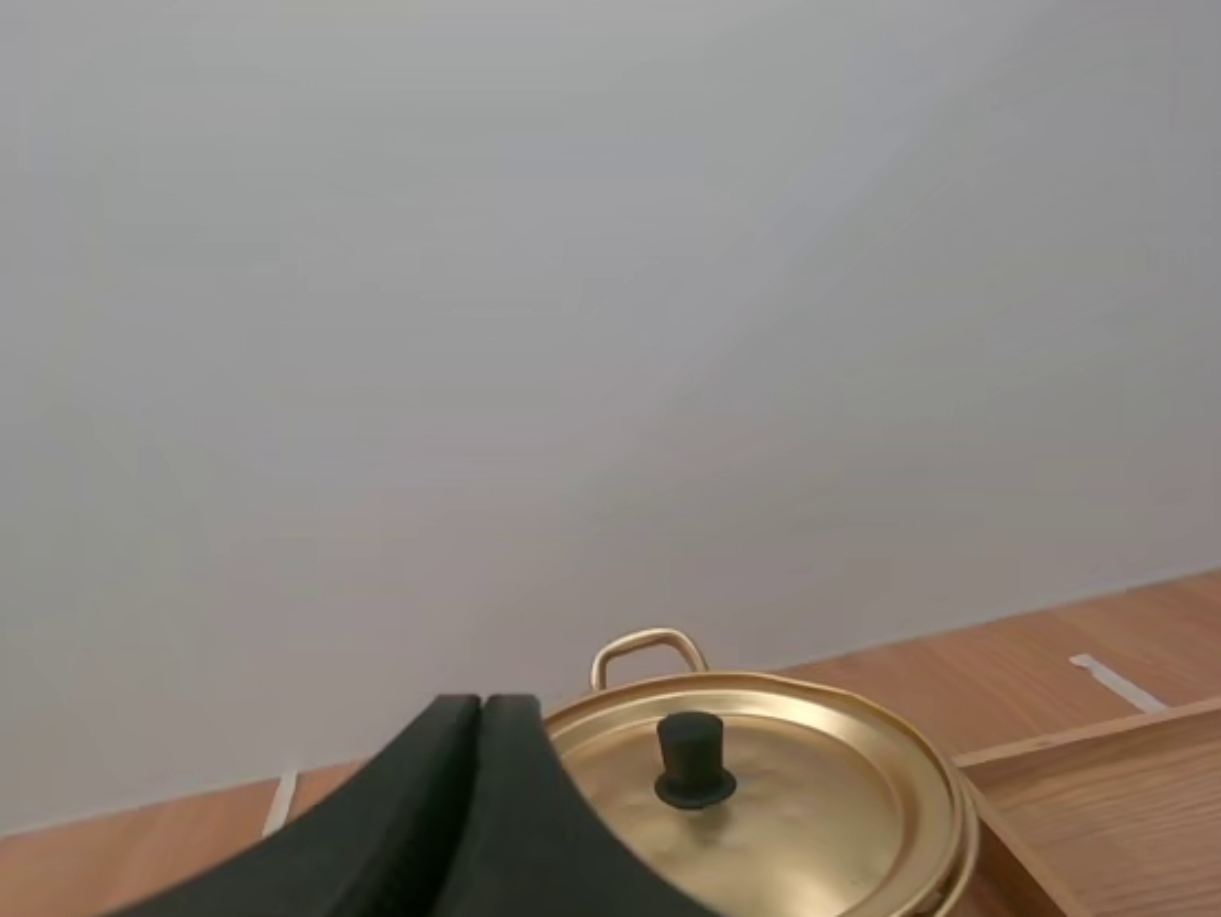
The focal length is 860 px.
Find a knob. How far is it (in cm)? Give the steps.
Position in the image: (697, 781)
Edges: (695, 713), (695, 807)
Size in the image = 807 − 713 = 94 px
Real size ≈ 3.1 cm
Depth = focal length × real size ÷ size in the image = 860 × 3.1 ÷ 94 = 28.4 cm
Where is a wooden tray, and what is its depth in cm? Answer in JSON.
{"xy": [1122, 825], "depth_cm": 33.6}
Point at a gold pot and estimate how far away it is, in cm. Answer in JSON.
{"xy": [829, 829], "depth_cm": 27.1}
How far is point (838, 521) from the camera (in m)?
0.492
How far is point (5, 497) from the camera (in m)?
0.435
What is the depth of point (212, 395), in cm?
43.1
